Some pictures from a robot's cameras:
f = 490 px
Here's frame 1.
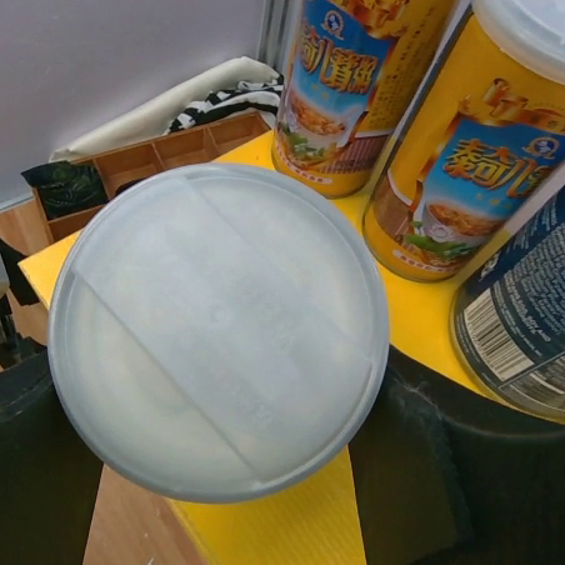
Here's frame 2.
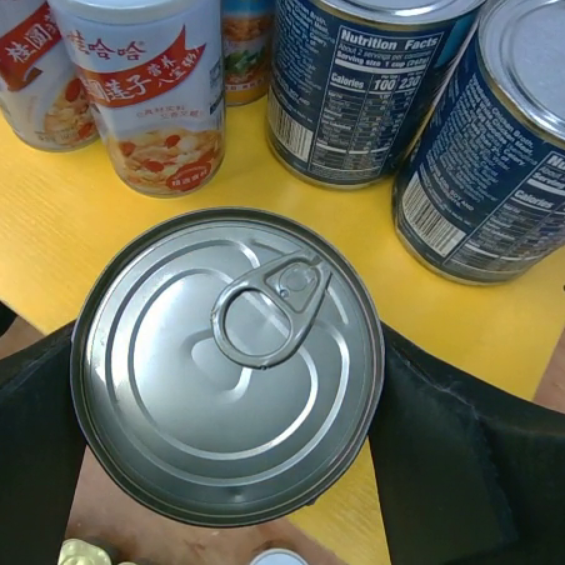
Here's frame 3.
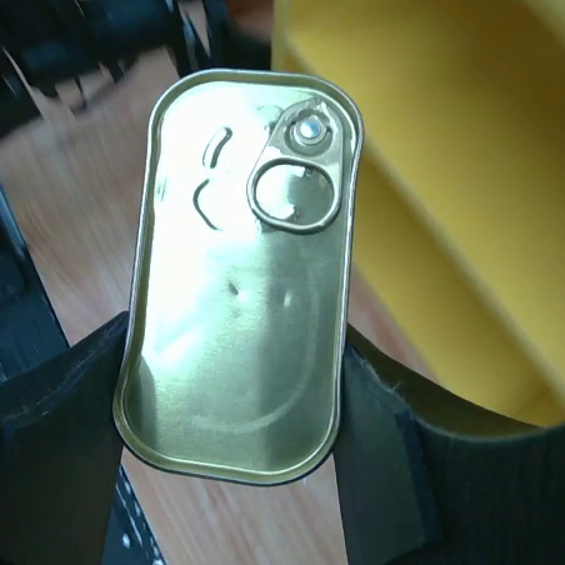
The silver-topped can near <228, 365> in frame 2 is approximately 2.8 in in width.
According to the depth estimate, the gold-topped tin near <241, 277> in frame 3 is 4.7 in from the camera.
